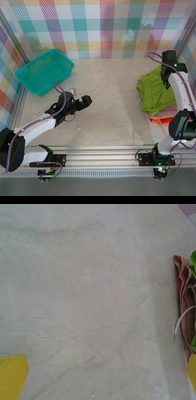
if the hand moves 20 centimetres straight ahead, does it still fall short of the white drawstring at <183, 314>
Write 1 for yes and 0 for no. 1
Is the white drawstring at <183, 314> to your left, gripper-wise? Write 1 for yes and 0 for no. 0
